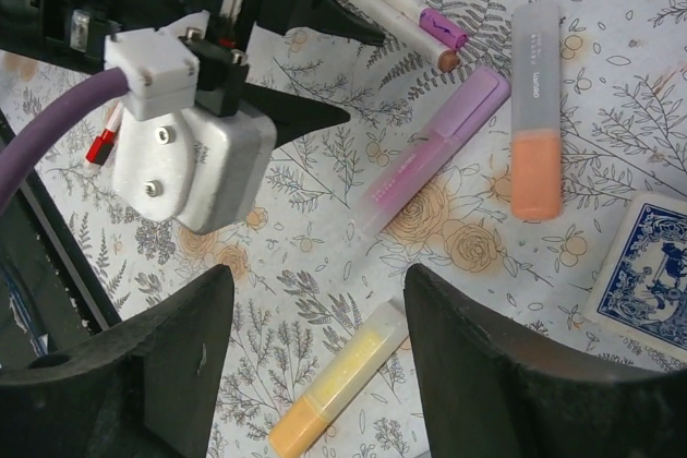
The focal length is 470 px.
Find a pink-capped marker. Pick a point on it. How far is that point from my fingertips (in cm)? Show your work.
Where the fingertips would meet: at (318, 275), depth: about 14.9 cm
Pink-capped marker: at (468, 108), depth: about 25.9 cm
Forward = object depth - fingertip depth = 25.9 - 14.9 = 11.0 cm
Right of the fingertips: about 8.2 cm
Down from the fingertips: about -7.8 cm
Total distance = sqrt(forward^2 + right^2 + down^2) = sqrt(11.0^2 + 8.2^2 + (-7.8)^2) = 15.8 cm
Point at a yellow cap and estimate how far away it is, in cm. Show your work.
Pixel: (301, 424)
Edges: (282, 417), (311, 445)
Apparent size = sqrt((311 - 282)^2 + (445 - 417)^2) = 40 px
True size: about 2.4 cm
Distance = focal length * true size / apparent size = 470 * 2.4 / 40 = 28.2 cm
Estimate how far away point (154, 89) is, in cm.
12.1
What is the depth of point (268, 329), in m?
0.32
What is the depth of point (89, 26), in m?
0.19
